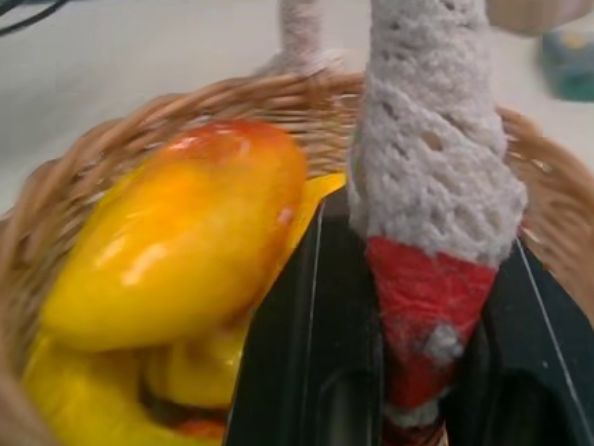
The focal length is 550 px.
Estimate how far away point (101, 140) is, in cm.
20.1
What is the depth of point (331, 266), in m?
0.067
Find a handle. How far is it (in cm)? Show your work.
Pixel: (427, 104)
Opposite edges: (351, 159), (504, 159)
Size in the image = 504 − 351 = 153 px
Actual size ≈ 1.8 cm
Depth = focal length × actual size ÷ size in the image = 550 × 1.8 ÷ 153 = 6.5 cm
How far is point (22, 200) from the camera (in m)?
0.168
